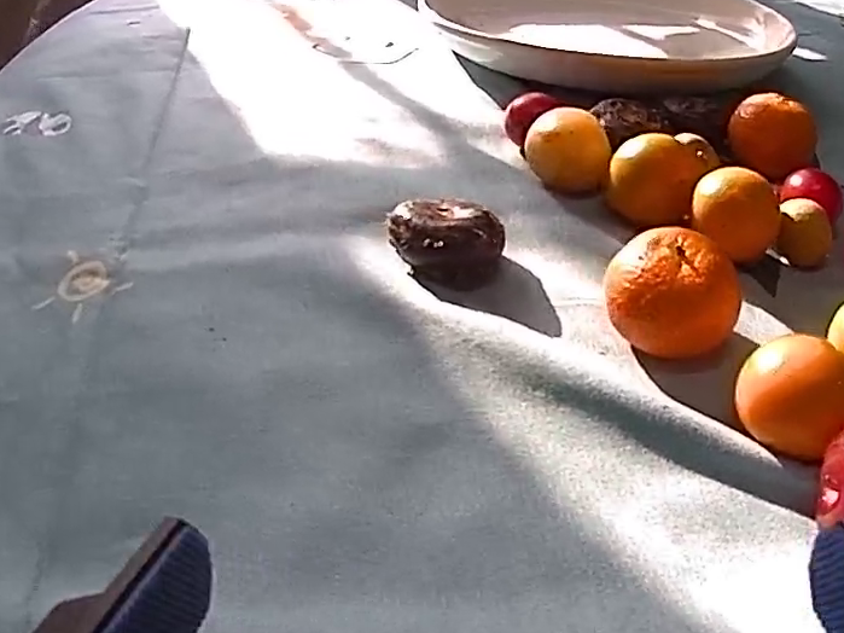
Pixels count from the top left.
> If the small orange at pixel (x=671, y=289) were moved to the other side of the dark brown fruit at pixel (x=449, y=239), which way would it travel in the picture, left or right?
left
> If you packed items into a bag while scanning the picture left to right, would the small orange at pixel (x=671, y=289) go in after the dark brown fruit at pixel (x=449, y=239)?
yes
